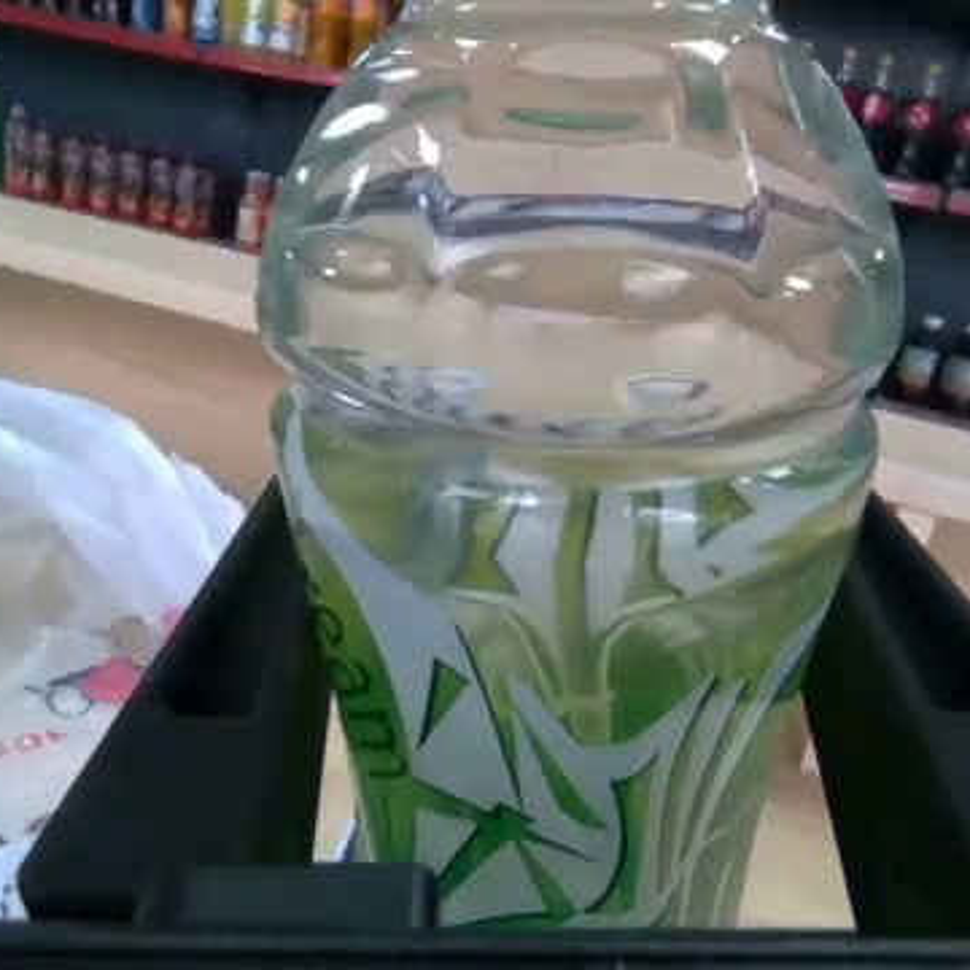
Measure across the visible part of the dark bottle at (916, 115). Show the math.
Actual size ≈ 18.7 cm
Opposite edges: (908, 175), (922, 79)
Size in the image = √((922 - 908)² + (175 - 79)²) = 97 px
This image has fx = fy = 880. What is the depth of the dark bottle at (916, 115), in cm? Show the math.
Depth = focal length × actual size / size in the image = 880 × 18.7 / 97 = 169.6 cm
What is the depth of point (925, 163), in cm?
171.8
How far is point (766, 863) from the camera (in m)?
0.39
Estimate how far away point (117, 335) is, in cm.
61.3
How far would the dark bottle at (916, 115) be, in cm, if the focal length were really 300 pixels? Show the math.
Depth = focal length × actual size / size in the image = 300 × 18.7 / 97 = 57.8 cm
